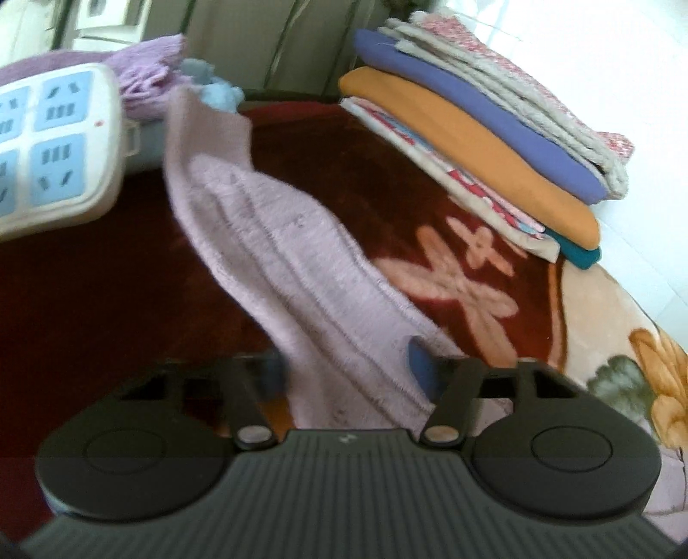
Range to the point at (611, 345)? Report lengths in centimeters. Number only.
32.9
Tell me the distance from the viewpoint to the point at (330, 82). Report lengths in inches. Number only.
18.9
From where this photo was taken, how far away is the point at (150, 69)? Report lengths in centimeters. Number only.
16.5
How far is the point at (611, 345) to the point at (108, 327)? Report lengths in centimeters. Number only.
53.3
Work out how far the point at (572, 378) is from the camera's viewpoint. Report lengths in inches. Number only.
10.1
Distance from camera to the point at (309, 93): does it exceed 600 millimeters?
no
